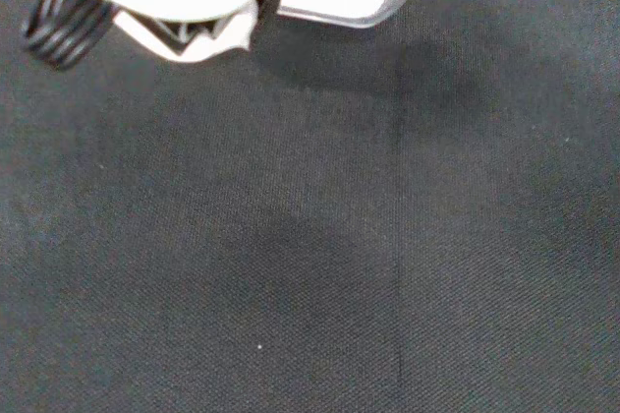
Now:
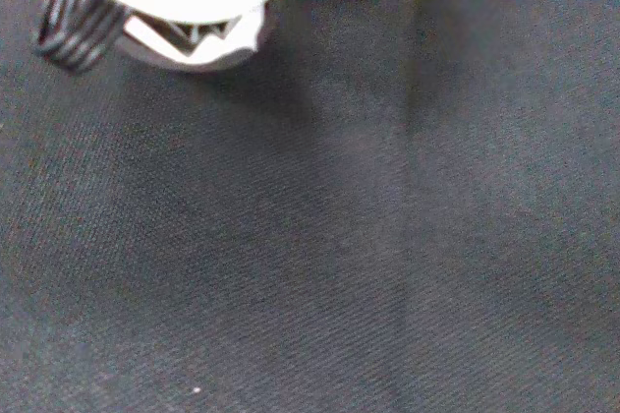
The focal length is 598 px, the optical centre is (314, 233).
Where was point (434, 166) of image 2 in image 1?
[419, 174]
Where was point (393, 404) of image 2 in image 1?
[392, 352]
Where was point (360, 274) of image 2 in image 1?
[365, 260]
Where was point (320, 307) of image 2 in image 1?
[337, 286]
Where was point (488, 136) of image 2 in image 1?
[461, 146]
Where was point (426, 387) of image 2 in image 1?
[416, 339]
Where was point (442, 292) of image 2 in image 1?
[426, 270]
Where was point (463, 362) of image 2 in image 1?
[442, 320]
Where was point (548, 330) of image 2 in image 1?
[506, 294]
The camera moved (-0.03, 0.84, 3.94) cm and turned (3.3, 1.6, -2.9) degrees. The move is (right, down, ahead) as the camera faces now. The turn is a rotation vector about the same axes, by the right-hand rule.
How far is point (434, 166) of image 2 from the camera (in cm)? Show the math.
Same point in image 1: (419, 174)
Lens distortion: small
With the camera's turn undone = (419, 174) rotated by (-3.3, -1.6, 2.9) degrees = (403, 214)
Parallax in y = 214 - 166 = 48 px
Pixels from centre = 214 - 233 = -19 px
Depth = (focal length * move down - pixels from centre * move ahead) / parallax = (598 * 0.84 - (-19) * 3.94) / 48 = (502.32 - (-74.86)) / 48 = 577.18 / 48 = 12.0 cm
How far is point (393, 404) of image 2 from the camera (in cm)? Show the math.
Same point in image 1: (392, 352)
Lens distortion: small
With the camera's turn undone = (392, 352) rotated by (-3.3, -1.6, 2.9) degrees = (369, 391)
Parallax in x = 369 - 393 = -24 px
Pixels from centre = 369 - 314 = 55 px
Depth = (focal length * move right - pixels from centre * move ahead) / parallax = (598 * (-0.03) - 55 * 3.94) / (-24) = (-17.94 - 216.7) / (-24) = -234.64 / (-24) = 9.8 cm
